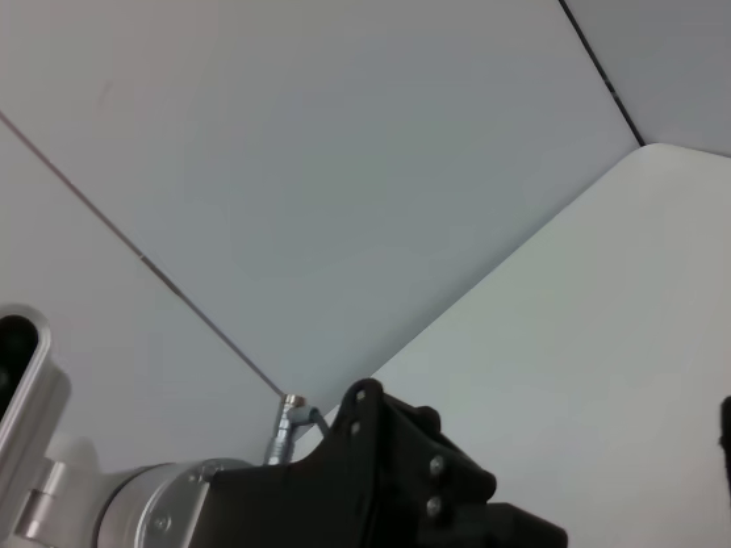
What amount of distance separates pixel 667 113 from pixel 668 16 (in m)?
0.11

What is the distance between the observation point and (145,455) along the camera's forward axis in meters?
0.70

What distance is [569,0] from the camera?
65.9cm

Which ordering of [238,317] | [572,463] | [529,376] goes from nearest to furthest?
[572,463] < [529,376] < [238,317]

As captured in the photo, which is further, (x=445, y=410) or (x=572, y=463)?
(x=445, y=410)

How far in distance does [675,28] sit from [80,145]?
1.442ft

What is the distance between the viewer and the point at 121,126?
1.986 ft

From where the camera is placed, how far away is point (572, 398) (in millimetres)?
529

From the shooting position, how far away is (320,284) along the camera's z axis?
69.3 cm

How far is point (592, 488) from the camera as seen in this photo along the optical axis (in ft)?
1.53

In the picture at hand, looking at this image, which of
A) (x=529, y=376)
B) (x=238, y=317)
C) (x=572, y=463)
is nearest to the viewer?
(x=572, y=463)

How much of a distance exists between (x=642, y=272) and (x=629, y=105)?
0.19 m

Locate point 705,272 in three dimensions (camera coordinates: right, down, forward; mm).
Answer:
(232, -1, 538)

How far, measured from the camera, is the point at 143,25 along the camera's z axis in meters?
0.59

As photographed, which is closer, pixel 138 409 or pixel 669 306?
pixel 669 306

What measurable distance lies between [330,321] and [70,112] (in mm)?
269

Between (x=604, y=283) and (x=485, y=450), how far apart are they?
0.16 m

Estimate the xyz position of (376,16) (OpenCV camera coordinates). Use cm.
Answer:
(0.9, -20.3, 62.9)

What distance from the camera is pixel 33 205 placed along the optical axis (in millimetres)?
608

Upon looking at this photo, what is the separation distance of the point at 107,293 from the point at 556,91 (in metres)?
0.41

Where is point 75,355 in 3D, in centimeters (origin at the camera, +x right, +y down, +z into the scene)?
(-23.3, 6.6, 65.7)

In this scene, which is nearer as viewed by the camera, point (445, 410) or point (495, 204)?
point (445, 410)

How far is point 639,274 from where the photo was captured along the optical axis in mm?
580
